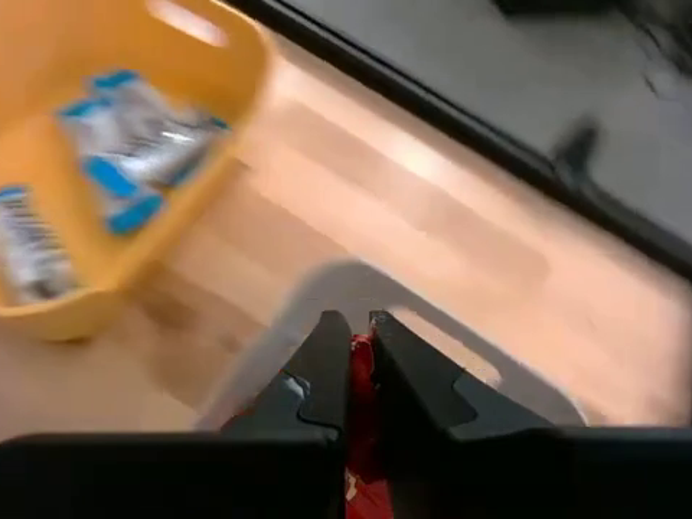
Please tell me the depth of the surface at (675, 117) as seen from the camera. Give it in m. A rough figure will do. 1.9m
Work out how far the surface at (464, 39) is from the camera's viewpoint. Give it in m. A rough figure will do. 1.8m
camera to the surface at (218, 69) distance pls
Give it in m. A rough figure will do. 0.3m
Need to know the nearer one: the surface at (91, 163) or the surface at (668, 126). the surface at (91, 163)
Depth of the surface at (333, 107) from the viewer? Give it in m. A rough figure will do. 0.4m
